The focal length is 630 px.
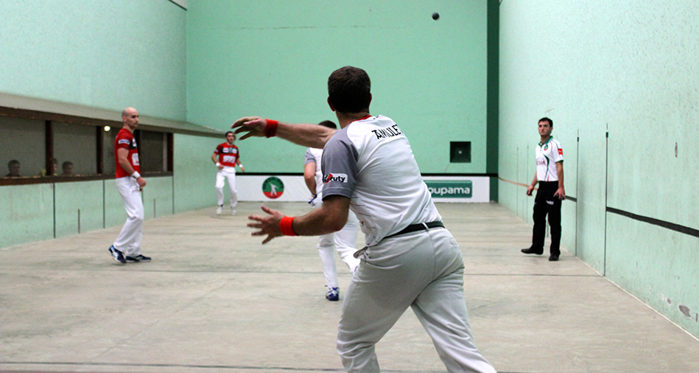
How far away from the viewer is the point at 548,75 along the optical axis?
400 inches

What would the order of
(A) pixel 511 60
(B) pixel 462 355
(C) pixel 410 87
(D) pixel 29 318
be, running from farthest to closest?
1. (C) pixel 410 87
2. (A) pixel 511 60
3. (D) pixel 29 318
4. (B) pixel 462 355

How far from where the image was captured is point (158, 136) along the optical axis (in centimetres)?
1397

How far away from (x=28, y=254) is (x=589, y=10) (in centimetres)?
748

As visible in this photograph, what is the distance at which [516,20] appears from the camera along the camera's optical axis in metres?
14.0

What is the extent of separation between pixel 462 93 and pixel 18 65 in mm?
11701

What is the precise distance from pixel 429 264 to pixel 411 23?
16375mm

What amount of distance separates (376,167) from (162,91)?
14.9 meters

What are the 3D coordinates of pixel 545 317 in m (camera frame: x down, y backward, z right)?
(1.00, -4.84, 1.50)

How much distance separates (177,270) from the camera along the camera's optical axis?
6938 mm

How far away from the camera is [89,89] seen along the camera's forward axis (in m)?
12.2

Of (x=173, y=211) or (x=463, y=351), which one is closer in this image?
(x=463, y=351)

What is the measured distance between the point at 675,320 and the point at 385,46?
14.4 meters

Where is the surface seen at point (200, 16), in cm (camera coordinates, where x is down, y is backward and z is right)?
(-489, -1819, -428)

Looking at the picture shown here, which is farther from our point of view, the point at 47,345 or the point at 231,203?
the point at 231,203

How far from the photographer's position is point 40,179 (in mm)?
9344

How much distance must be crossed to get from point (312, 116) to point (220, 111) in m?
2.69

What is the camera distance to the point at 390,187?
2439 mm

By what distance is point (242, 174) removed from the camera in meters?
18.4

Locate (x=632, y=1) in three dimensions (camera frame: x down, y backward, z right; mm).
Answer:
(-1681, -5758, 2577)

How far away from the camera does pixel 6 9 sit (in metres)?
9.62

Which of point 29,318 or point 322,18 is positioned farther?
point 322,18

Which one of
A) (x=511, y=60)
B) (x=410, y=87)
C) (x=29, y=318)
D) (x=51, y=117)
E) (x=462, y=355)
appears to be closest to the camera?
(x=462, y=355)
